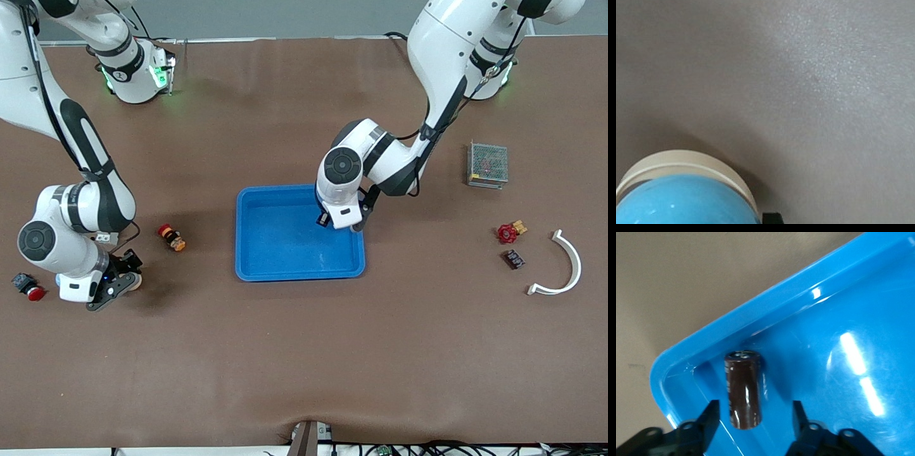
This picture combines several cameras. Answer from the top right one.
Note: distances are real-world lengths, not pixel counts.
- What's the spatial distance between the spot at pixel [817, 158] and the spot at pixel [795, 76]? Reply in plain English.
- The 3D distance between the spot at pixel [817, 158] and the spot at pixel [795, 76] comes to 1.5 inches.
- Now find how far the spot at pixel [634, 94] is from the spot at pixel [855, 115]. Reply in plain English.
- The Euclidean distance from the spot at pixel [855, 115] to the spot at pixel [634, 94] measures 3.7 inches.
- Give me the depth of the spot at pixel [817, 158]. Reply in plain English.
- The camera sees the spot at pixel [817, 158] at a depth of 6.9 inches.
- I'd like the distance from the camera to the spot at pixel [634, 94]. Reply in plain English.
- The z-distance from the camera to the spot at pixel [634, 94] is 6.4 inches.
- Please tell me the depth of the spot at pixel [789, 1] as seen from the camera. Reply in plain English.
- The spot at pixel [789, 1] appears at a camera distance of 6.3 inches.
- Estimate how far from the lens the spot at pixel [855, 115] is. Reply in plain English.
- From the lens, the spot at pixel [855, 115] is about 6.8 inches away.
